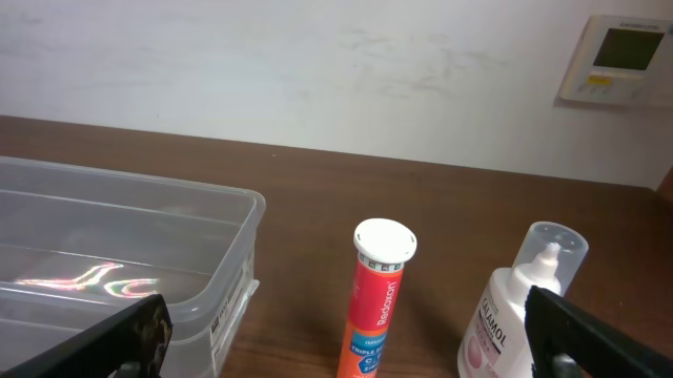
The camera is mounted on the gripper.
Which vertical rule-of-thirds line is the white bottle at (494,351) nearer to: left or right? right
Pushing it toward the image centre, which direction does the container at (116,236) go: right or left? right
